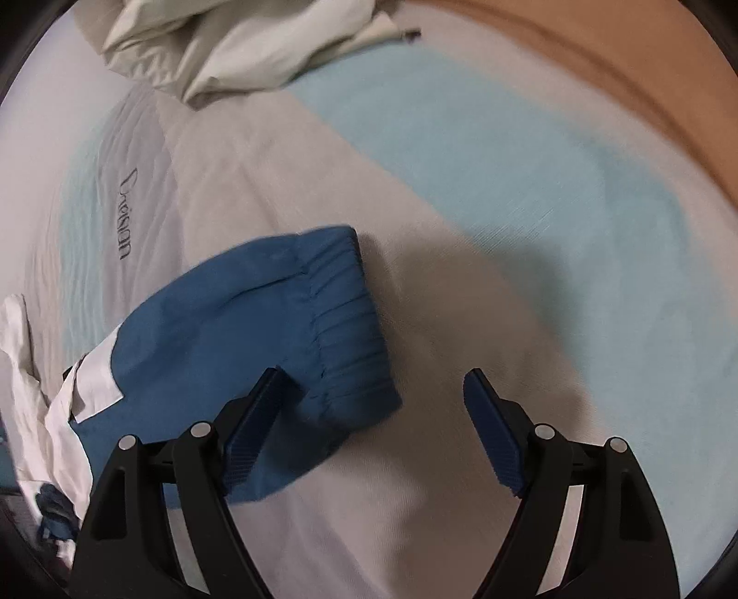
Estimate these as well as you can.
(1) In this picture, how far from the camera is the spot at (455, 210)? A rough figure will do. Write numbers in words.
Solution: thirteen centimetres
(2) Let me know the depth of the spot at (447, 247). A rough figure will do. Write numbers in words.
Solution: thirteen centimetres
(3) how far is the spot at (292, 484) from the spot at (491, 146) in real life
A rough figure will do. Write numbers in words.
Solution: twenty-one centimetres
